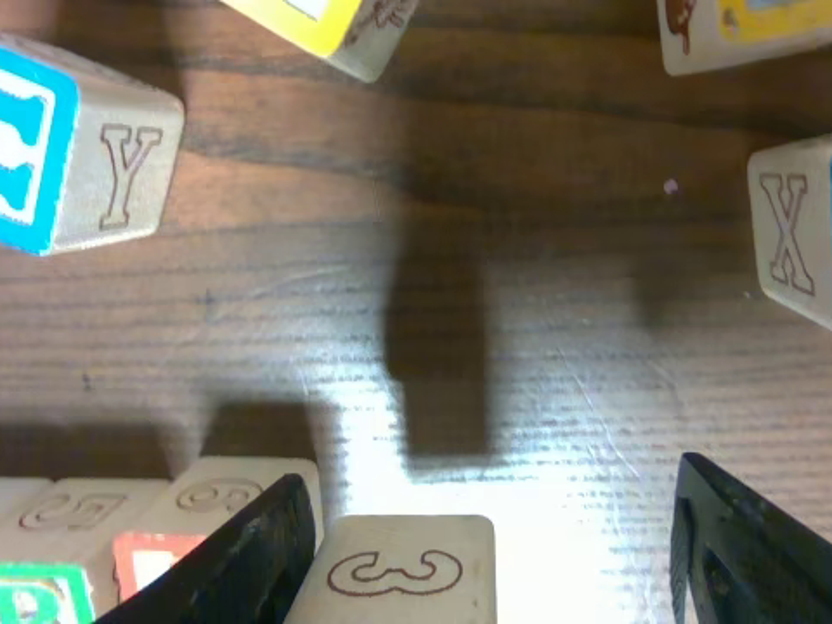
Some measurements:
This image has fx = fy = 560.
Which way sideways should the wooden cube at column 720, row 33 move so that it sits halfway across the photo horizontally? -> left
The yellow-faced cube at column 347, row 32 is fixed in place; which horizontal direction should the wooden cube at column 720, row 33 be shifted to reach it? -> left
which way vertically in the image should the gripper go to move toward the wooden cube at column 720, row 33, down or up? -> up
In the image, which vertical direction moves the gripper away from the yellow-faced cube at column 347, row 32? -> down
